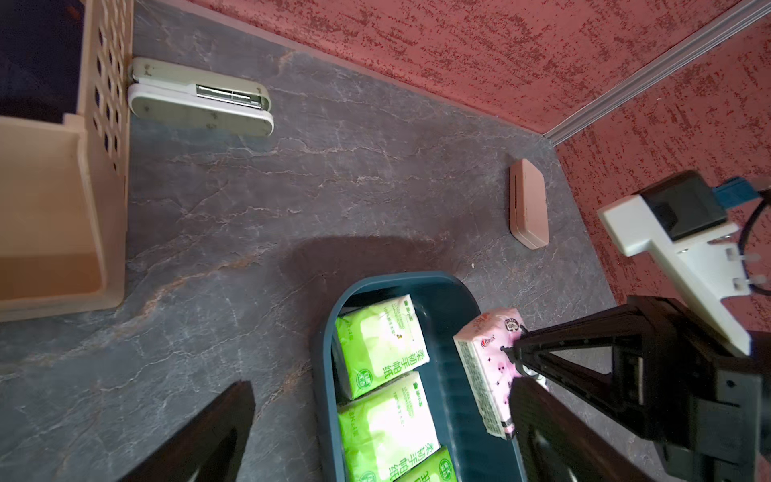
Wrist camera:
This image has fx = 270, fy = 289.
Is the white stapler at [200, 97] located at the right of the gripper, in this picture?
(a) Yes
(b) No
b

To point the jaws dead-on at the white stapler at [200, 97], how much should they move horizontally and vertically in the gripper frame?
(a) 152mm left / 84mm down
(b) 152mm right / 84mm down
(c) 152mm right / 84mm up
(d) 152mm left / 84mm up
d

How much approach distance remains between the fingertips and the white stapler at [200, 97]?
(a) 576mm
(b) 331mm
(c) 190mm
c

